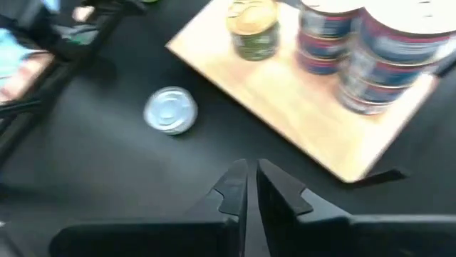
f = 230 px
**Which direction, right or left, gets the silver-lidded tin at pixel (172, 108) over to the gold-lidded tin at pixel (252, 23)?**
right

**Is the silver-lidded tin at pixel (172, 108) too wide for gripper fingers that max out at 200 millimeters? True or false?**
false

